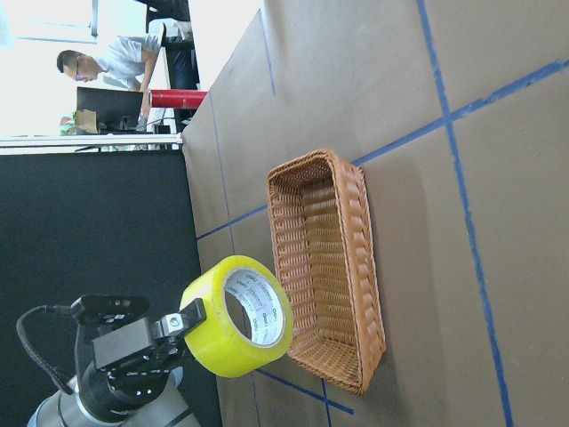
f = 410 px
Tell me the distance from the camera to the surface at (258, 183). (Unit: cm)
approximately 96.2 centimetres
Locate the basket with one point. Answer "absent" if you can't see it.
(354, 259)
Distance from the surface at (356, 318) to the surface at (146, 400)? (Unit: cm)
approximately 27.5 centimetres
